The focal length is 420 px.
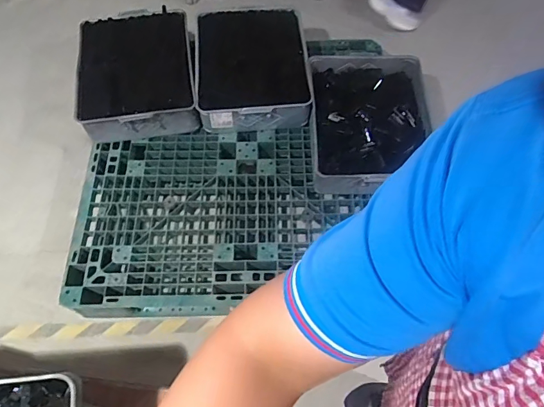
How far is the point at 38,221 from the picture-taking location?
4.666 feet

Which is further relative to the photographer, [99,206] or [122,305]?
[99,206]

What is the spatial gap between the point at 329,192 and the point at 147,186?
586 millimetres

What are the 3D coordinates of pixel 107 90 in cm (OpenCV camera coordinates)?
(-50.5, -34.8, 128.6)

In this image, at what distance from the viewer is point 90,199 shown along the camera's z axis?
1.305 meters

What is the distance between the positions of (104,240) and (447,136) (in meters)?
1.200

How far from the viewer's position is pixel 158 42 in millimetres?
1361

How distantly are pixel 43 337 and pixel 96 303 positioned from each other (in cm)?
22.8

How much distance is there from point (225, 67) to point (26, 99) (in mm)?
837

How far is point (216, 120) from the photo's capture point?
133.8 centimetres

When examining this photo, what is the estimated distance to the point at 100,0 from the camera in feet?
5.407

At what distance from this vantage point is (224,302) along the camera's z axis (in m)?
1.205

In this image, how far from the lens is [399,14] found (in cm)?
160.1

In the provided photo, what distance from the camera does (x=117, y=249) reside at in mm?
1243

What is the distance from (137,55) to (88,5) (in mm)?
515

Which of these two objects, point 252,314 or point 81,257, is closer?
point 252,314

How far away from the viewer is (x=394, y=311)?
0.249 m

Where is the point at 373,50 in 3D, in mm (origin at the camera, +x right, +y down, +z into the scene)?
(360, -543, 1483)

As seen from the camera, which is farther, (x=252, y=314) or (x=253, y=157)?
(x=253, y=157)

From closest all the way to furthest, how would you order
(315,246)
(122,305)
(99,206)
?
1. (315,246)
2. (122,305)
3. (99,206)

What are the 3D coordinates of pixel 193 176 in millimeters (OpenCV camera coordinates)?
(-257, -87, 1361)

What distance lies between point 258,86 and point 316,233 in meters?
0.523

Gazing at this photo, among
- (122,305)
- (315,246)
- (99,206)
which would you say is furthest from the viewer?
(99,206)
